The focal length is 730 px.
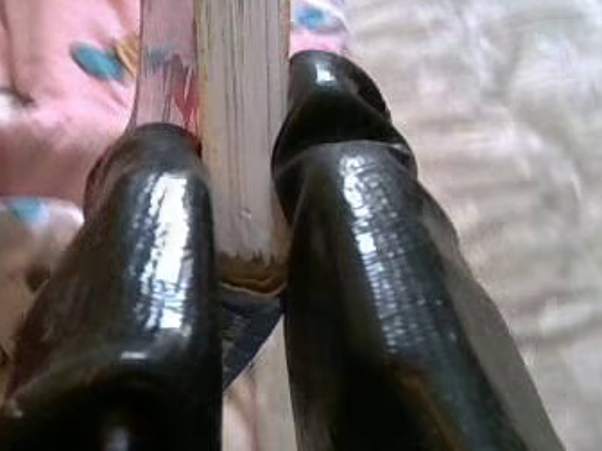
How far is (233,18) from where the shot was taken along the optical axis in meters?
0.08

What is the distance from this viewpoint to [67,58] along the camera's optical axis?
60.0cm

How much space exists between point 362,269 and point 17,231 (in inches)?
14.16

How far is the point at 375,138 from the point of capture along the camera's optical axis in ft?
0.28

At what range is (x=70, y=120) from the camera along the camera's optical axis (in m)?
0.46

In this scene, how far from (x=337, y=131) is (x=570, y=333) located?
37.3 centimetres

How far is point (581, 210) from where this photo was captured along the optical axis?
0.49 meters

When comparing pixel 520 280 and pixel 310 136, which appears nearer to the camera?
pixel 310 136

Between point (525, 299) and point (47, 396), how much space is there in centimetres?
40.1

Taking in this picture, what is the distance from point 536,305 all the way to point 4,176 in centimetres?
33.0

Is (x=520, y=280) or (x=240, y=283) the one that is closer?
(x=240, y=283)

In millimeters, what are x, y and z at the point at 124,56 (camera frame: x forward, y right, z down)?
(620, -158, -150)

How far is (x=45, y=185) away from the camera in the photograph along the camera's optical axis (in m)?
0.43

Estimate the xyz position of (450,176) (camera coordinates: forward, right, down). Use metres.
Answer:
(0.518, 0.103, -0.034)

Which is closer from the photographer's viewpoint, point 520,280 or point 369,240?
point 369,240

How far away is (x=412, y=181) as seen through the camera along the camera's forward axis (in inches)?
3.05

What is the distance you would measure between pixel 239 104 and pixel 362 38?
59.9 centimetres

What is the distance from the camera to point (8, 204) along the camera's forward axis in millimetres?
391

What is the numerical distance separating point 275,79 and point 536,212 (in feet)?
1.43

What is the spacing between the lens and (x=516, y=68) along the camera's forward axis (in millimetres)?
613

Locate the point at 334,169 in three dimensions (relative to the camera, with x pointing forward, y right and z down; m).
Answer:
(0.075, 0.003, -0.006)
